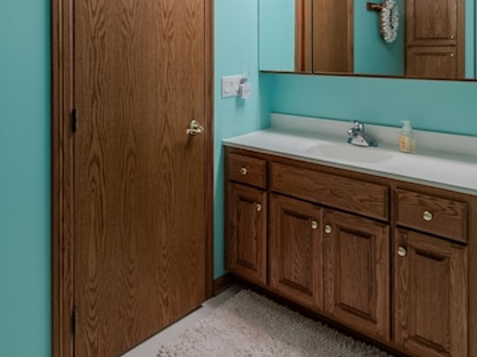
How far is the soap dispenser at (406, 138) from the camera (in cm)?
228.1
